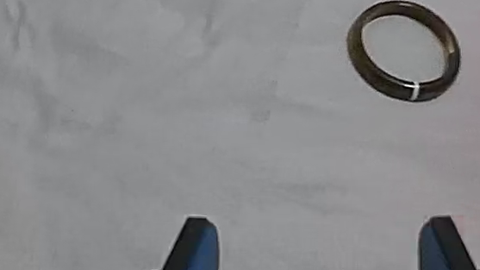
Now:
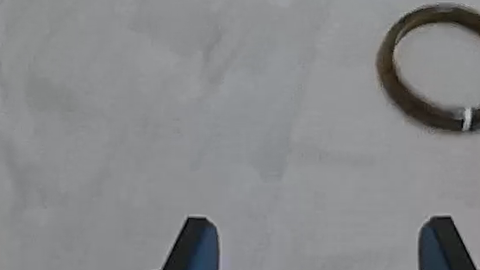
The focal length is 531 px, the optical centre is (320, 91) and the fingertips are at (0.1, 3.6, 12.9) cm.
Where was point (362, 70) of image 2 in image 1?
[335, 45]
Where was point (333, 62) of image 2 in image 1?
[311, 37]
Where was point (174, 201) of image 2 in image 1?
[173, 142]
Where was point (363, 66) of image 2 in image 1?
[335, 42]
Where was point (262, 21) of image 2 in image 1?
out of view
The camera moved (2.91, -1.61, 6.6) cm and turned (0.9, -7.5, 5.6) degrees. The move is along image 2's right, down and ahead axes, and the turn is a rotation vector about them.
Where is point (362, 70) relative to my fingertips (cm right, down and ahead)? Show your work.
In image 1: (335, 45)
Lens distortion: small
Corrected for the turn = (335, 45) rotated by (-0.9, 7.5, -5.6) degrees = (401, 48)
Parallax in x = 401 - 362 = 39 px
Pixels from centre = 401 - 320 = 81 px
Depth = (focal length * move right - pixels from centre * move ahead) / parallax = (531 * 2.91 - 81 * 6.6) / 39 = (1545.21 - 534.6) / 39 = 1010.61 / 39 = 25.9 cm
Right of the camera = (x - centre x) * depth / focal length = (362 - 320) * 25.9 / 531 = 2.0 cm
Down from the camera = (y - centre y) * depth / focal length = (70 - 91) * 25.9 / 531 = -1.0 cm
From the fingertips = (right, down, depth) - fingertips = (2.0, -1.0, 25.9) - (0.1, 3.6, 12.9) = (1.9, -4.6, 13.0) cm
Would the fingertips close on that exact spot? no
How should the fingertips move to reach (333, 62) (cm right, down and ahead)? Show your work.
In image 1: (311, 37)
Lens distortion: small
Corrected for the turn = (311, 37) rotated by (-0.9, 7.5, -5.6) degrees = (376, 43)
Parallax in x = 376 - 333 = 43 px
Pixels from centre = 376 - 320 = 56 px
Depth = (focal length * move right - pixels from centre * move ahead) / parallax = (531 * 2.91 - 56 * 6.6) / 43 = (1545.21 - 369.6) / 43 = 1175.61 / 43 = 27.3 cm
Right of the camera = (x - centre x) * depth / focal length = (333 - 320) * 27.3 / 531 = 0.7 cm
Down from the camera = (y - centre y) * depth / focal length = (62 - 91) * 27.3 / 531 = -1.5 cm
From the fingertips = (right, down, depth) - fingertips = (0.7, -1.5, 27.3) - (0.1, 3.6, 12.9) = (0.6, -5.1, 14.4) cm
Would the fingertips close on that exact spot? no
